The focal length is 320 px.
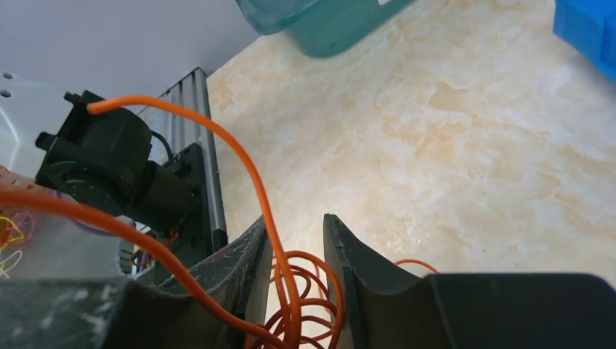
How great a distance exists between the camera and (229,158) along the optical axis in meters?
0.383

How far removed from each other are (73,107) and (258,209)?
0.598 feet

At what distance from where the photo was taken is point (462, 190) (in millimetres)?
223

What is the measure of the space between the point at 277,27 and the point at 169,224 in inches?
9.26

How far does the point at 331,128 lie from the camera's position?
1.055 feet

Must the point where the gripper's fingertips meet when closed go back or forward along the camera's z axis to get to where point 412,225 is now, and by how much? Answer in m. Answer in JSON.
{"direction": "forward", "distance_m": 0.079}

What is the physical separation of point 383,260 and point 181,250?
281mm

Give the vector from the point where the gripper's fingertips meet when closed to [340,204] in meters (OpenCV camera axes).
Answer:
(0.031, 0.003, 0.120)

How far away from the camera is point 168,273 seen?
309 mm

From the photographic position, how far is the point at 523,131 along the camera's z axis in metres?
0.222

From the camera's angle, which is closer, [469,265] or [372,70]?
[469,265]

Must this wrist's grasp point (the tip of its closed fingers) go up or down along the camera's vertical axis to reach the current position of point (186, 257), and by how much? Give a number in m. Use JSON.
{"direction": "down", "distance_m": 0.061}

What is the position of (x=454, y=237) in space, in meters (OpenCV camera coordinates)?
(0.098, 0.041, 0.210)

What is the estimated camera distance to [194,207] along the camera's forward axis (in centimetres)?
34.6

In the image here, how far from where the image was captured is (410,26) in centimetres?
33.9

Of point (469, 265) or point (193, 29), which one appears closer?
point (469, 265)

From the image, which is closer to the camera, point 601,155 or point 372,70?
point 601,155

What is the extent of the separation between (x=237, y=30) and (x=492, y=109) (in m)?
0.443

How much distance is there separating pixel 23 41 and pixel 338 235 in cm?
60.6

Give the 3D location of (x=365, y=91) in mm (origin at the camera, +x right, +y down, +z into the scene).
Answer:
(58, -87, 323)

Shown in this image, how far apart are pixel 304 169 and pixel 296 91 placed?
0.398 ft

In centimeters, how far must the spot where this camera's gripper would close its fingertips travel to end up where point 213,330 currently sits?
9.5

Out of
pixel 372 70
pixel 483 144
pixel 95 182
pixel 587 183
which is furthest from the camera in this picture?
pixel 372 70

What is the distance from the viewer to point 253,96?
428mm

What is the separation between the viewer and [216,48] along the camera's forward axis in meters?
0.551

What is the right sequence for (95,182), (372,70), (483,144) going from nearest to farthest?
(483,144), (95,182), (372,70)

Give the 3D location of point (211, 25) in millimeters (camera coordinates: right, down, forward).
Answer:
(-163, -253, 522)
